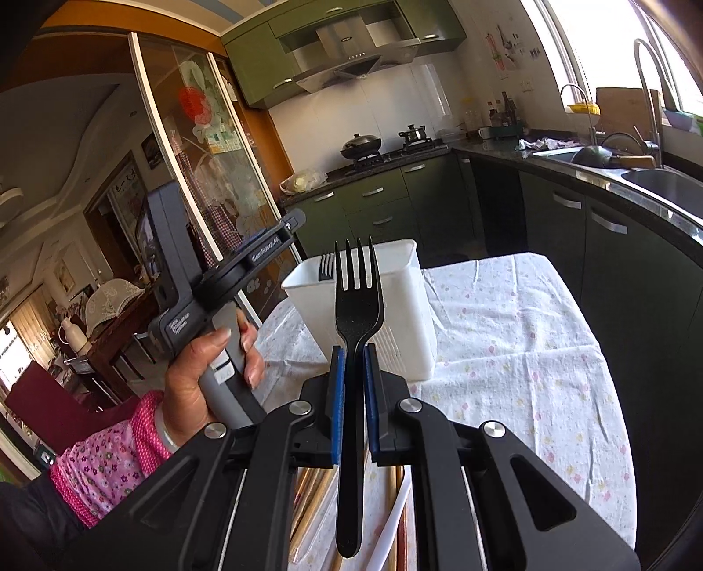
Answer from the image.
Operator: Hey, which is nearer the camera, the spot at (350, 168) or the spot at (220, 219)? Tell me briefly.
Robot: Closer: the spot at (220, 219)
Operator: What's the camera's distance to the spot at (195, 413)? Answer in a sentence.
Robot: It's roughly 0.5 ft from the lens.
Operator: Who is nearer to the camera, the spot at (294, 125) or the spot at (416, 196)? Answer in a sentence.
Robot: The spot at (416, 196) is in front.
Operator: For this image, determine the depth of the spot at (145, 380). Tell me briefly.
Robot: Estimated at 6.6 ft.
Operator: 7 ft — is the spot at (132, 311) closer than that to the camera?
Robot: yes
